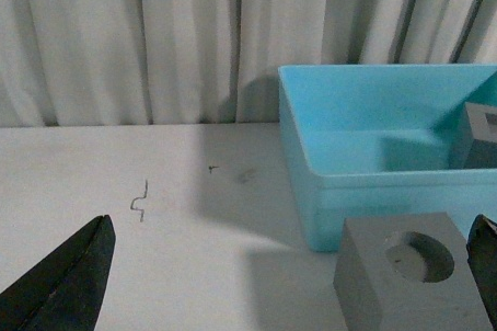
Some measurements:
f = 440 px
<question>whats the distance gripper tips -> the round-recess cube seen at (414, 309)
[centimeters] No need to be exact. Tell me briefly.</question>
<answer>About 23 cm.</answer>
